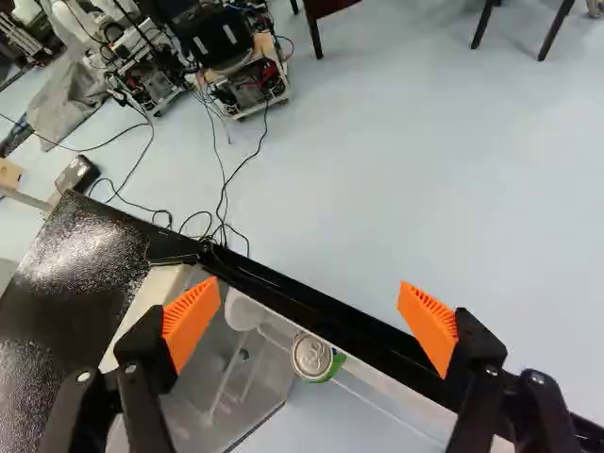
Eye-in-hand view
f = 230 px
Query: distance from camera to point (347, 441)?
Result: 82.3cm
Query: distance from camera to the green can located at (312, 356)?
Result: 27.0cm
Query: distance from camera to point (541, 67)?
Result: 112.7cm
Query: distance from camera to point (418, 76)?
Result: 132.2cm
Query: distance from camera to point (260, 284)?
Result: 26.4cm
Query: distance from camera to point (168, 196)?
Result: 156.8cm
